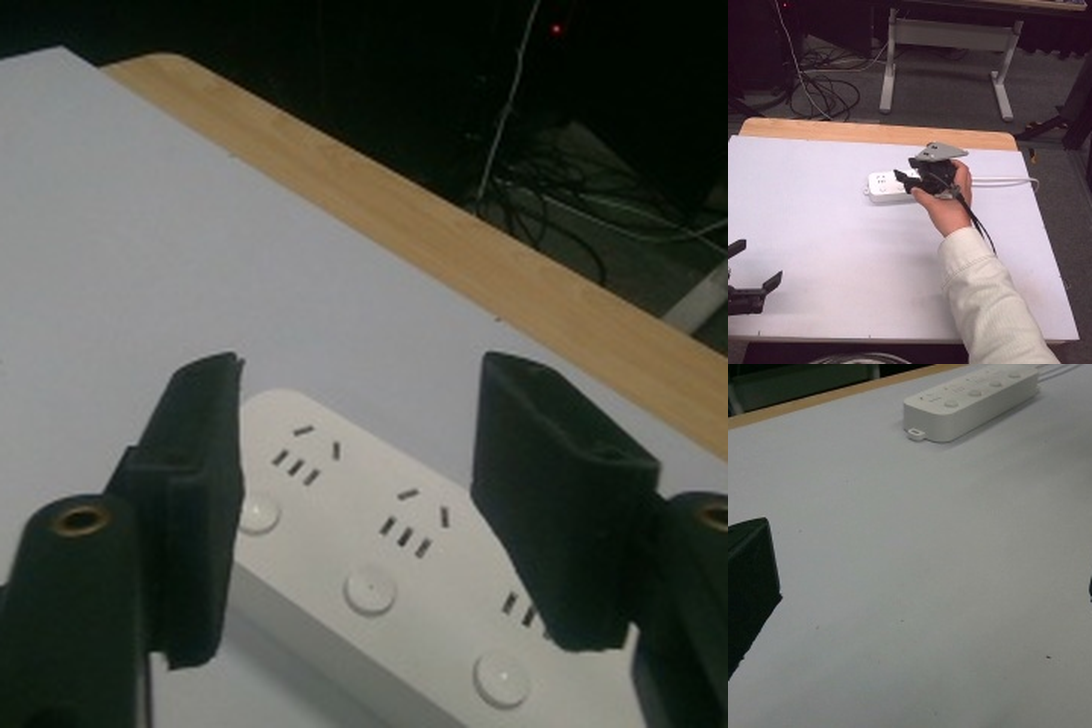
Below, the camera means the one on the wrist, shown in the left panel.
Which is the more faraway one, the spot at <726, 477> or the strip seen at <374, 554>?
The spot at <726, 477> is the farther one.
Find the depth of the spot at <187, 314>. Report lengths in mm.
It's about 302 mm away.
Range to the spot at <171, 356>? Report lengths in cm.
Somewhere near 28.2 cm.
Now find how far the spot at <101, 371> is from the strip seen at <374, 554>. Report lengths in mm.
Just about 144 mm.
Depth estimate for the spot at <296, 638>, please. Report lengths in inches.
The depth is 7.8 in.
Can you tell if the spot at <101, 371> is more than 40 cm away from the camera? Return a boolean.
false
